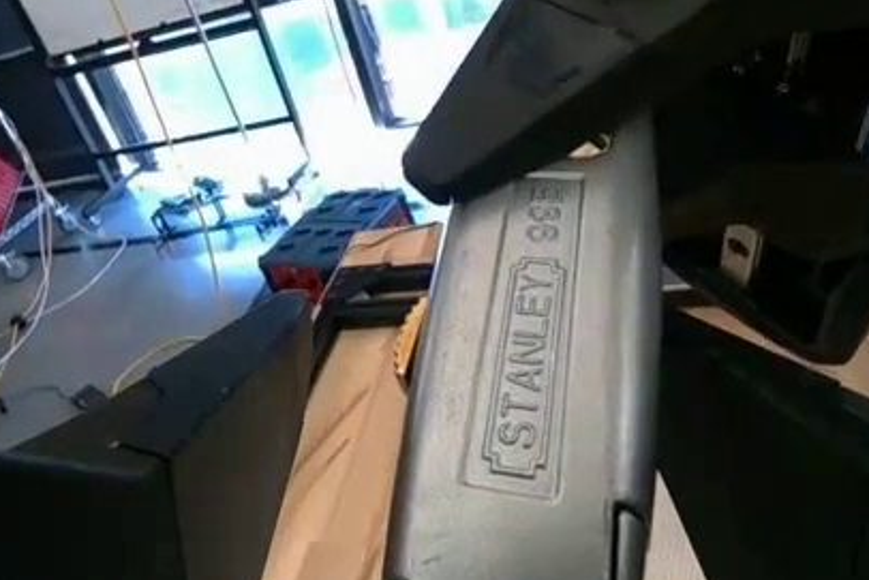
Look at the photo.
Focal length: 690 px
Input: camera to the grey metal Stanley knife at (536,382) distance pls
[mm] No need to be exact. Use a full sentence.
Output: Measured from the camera, the grey metal Stanley knife at (536,382) is 80 millimetres away.
